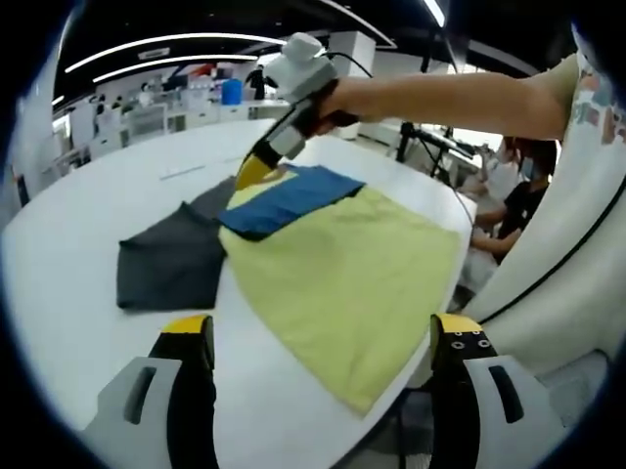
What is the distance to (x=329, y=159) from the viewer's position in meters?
0.591

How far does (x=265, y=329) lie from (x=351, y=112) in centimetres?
24.8

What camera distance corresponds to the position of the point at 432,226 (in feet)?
1.227

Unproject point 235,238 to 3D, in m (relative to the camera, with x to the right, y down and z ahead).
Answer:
(-0.114, 0.011, 0.259)

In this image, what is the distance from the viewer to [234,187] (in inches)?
14.63

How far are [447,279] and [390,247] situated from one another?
0.341ft

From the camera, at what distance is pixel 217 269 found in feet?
0.719

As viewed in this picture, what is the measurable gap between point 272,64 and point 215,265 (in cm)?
24.5

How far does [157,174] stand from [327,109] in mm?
460

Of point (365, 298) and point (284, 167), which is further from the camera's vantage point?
point (284, 167)

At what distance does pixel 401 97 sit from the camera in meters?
0.170

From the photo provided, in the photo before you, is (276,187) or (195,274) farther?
(276,187)

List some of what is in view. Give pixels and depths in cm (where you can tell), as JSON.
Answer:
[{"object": "dark grey fabric rectangle", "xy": [172, 259], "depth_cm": 21.1}, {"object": "big white round table", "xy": [88, 210]}, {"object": "blue fabric panel", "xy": [289, 200], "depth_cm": 35.7}, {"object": "pale yellow-green cloth garment", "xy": [342, 283], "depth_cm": 23.6}]

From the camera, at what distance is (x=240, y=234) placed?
0.878ft

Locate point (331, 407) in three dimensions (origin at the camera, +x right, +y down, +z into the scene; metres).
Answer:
(0.008, 0.147, 0.125)

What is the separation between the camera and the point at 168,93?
11.246 feet

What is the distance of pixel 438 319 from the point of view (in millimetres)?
91

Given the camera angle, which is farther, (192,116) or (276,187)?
(192,116)
